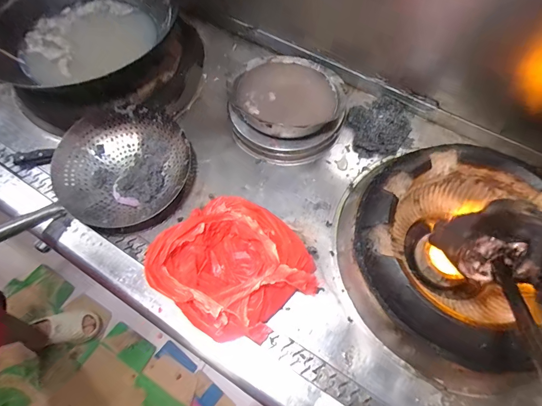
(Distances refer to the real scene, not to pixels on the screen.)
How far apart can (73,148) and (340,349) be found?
2.387 ft

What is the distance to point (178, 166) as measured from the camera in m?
0.798

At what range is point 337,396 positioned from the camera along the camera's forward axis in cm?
65.3

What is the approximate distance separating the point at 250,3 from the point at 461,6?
1.927ft

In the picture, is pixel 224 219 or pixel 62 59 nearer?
pixel 224 219

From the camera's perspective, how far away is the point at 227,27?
102.3 cm

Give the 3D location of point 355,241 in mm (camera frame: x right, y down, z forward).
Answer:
(178, 81, 725)

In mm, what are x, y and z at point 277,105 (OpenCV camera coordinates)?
(16, -246, 862)

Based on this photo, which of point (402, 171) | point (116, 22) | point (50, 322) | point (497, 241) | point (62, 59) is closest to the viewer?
point (497, 241)

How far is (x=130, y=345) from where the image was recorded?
51.77 inches

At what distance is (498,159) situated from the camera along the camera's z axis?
739mm

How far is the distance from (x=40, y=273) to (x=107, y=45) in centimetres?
88.9

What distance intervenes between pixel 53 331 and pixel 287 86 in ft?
3.917

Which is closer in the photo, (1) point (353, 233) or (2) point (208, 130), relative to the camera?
(1) point (353, 233)

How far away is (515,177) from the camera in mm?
722

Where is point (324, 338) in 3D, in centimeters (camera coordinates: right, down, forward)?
(10.9, 27.6, 69.4)

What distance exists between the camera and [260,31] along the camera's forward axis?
1020 mm

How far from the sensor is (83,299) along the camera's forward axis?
1316 millimetres

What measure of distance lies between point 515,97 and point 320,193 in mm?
601

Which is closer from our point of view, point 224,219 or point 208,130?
point 224,219

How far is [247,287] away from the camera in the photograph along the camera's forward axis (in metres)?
0.618

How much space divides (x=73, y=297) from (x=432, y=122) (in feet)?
4.549

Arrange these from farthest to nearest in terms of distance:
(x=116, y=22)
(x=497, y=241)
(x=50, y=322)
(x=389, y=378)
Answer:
1. (x=50, y=322)
2. (x=116, y=22)
3. (x=389, y=378)
4. (x=497, y=241)
